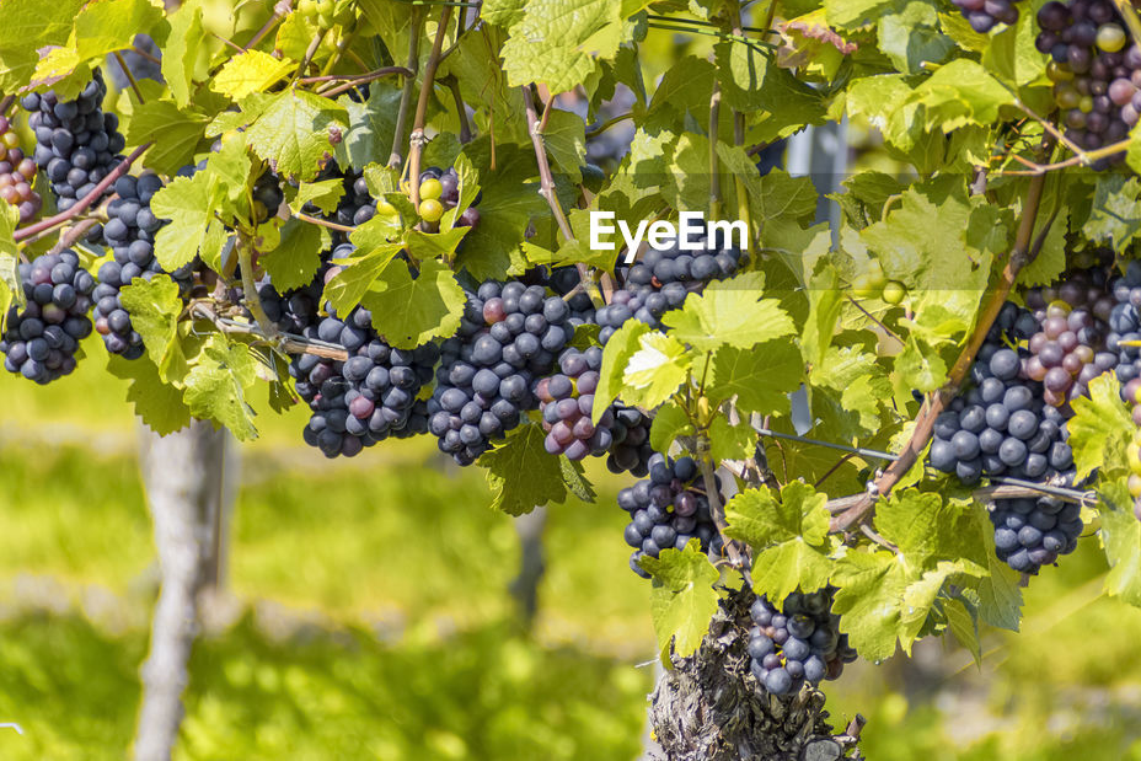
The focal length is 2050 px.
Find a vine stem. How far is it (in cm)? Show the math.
Pixel: (957, 368)
Edge pixels: (847, 529), (1045, 176)
Apparent span = sqrt((1045 - 847)^2 + (529 - 176)^2) = 405 px
Real span: about 23.0 cm
Distance from the camera = focal length * real span / apparent span = 2050 * 23.0 / 405 = 116.4 cm
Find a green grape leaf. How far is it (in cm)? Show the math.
Pixel: (730, 316)
Edge pixels: (663, 322), (785, 310)
Apparent span = sqrt((785 - 663)^2 + (322 - 310)^2) = 123 px
Real span: about 6.8 cm
Distance from the camera = focal length * real span / apparent span = 2050 * 6.8 / 123 = 113.3 cm
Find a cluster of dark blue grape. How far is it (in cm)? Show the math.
Pixel: (1023, 419)
Edge pixels: (1007, 564), (1039, 290)
Apparent span = sqrt((1039 - 1007)^2 + (564 - 290)^2) = 276 px
Real span: about 15.5 cm
Distance from the camera = focal length * real span / apparent span = 2050 * 15.5 / 276 = 115.1 cm
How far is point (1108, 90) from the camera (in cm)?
105.9
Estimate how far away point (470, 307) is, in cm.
125.9
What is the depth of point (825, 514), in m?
1.180
